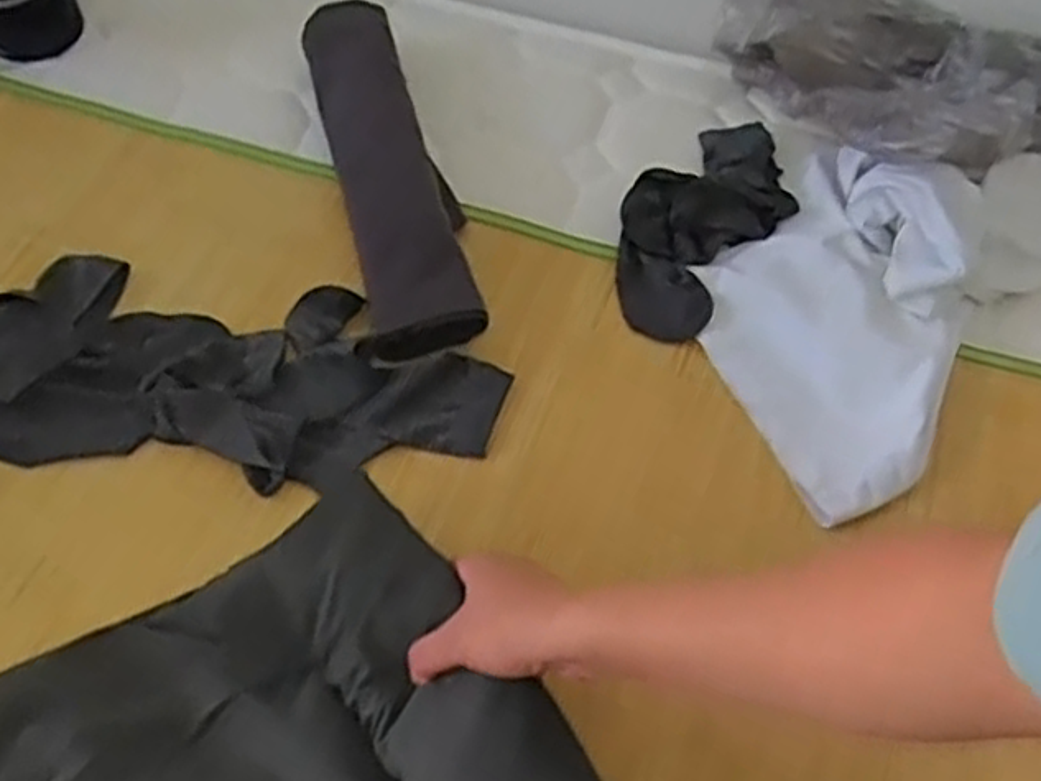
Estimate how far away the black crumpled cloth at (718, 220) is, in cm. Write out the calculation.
Edge pixels: (769, 132), (622, 315)
Real span ~ 20.0 cm
Span in the image = sqrt((769 - 622)**2 + (315 - 132)**2) = 235 px
Focal length ~ 1050 px
Depth = focal length * real span / span in the image = 1050 * 20.0 / 235 = 89.4 cm
